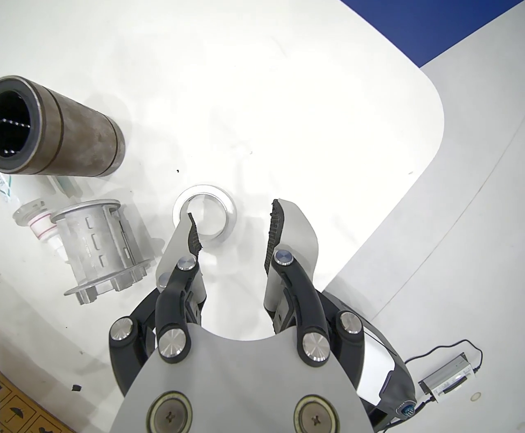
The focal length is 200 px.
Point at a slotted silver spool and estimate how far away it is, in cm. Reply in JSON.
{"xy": [99, 250], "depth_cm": 12.8}
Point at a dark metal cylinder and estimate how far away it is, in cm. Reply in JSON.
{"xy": [62, 131], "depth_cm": 10.3}
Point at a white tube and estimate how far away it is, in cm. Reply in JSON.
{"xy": [39, 222], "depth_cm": 13.7}
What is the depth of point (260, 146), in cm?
15.5
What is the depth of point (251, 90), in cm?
15.0
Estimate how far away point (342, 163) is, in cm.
15.5
